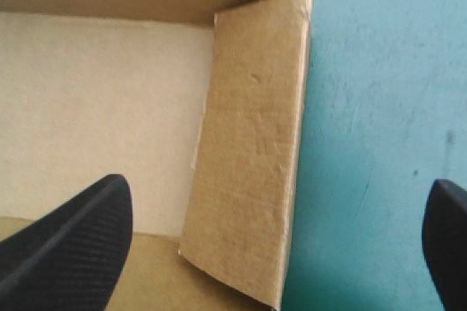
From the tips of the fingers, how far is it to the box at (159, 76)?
About 27 cm.
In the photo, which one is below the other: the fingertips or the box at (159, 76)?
The fingertips.
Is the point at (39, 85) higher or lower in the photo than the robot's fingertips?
Higher.
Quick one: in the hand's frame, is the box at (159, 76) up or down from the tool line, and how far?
4 cm down.
